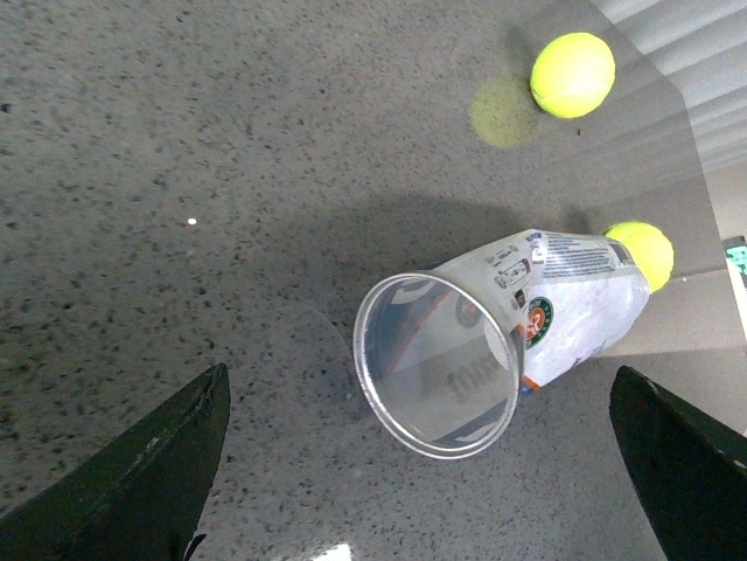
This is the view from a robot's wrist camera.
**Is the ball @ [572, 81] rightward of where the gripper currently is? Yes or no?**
Yes

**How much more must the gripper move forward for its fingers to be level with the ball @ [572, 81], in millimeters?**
332

